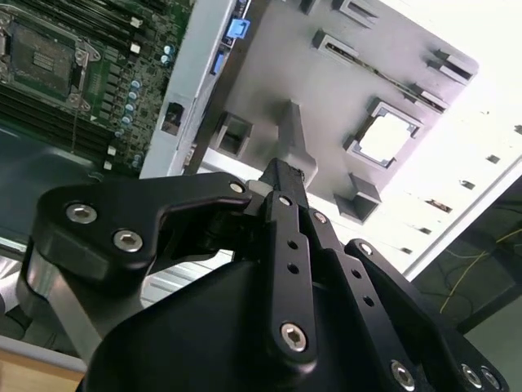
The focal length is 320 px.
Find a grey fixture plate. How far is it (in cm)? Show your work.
Position in the image: (283, 69)
Opposite edges: (247, 53), (426, 133)
Size in the image = sqrt((426 - 247)**2 + (133 - 53)**2) = 196 px
Actual size ~ 21.2 cm
Depth = focal length * actual size / size in the image = 320 * 21.2 / 196 = 34.6 cm
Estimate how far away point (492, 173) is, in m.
0.385
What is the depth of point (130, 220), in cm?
7.6
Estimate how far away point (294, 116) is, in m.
0.308
